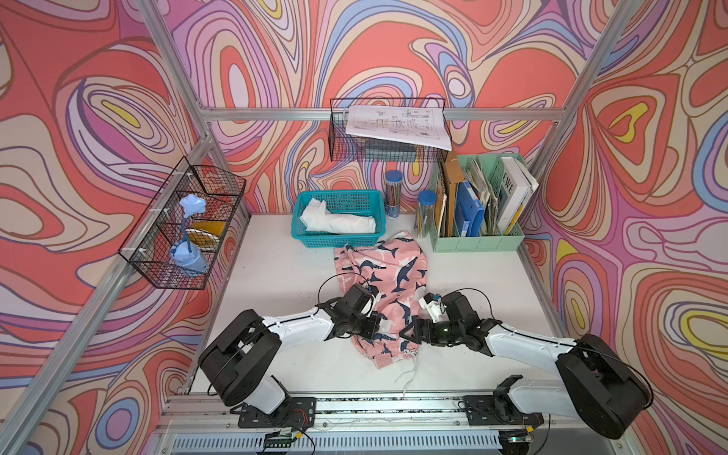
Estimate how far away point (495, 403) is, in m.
0.674
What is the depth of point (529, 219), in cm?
114.8
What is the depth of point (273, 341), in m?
0.462
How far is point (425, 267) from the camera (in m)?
1.007
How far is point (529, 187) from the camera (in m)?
0.937
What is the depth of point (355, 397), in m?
0.780
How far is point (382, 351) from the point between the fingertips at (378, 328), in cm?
8.0
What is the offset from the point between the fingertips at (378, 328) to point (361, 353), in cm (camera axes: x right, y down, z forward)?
-5.1, 6.2, -4.0
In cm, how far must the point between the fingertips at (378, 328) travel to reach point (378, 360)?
9.4
